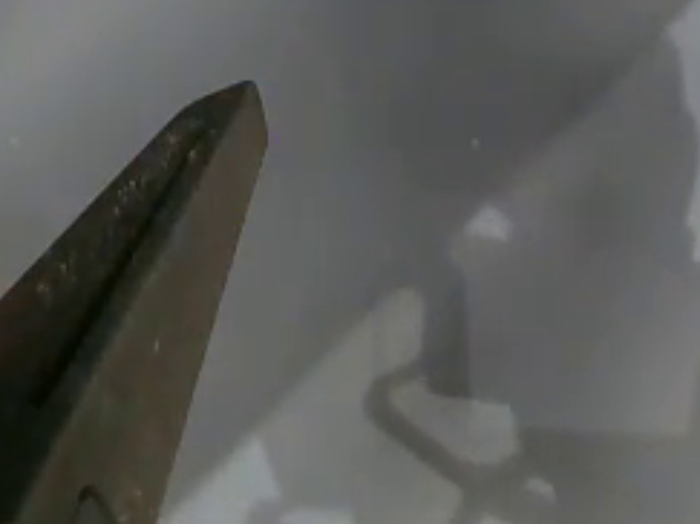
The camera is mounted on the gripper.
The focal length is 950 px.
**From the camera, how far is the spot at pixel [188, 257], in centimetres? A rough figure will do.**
The range from the camera to the spot at pixel [188, 257] is 11 cm.

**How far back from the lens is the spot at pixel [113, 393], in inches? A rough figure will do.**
The distance from the camera to the spot at pixel [113, 393] is 4 in.

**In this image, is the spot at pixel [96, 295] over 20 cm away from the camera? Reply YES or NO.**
NO.

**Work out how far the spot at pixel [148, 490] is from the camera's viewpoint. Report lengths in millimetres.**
Seen from the camera, the spot at pixel [148, 490] lies at a depth of 98 mm.

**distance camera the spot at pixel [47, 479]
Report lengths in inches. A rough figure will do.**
The z-distance from the camera to the spot at pixel [47, 479] is 3 in.

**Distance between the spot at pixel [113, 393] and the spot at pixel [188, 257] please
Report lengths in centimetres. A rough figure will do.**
The Euclidean distance from the spot at pixel [113, 393] to the spot at pixel [188, 257] measures 2 cm.

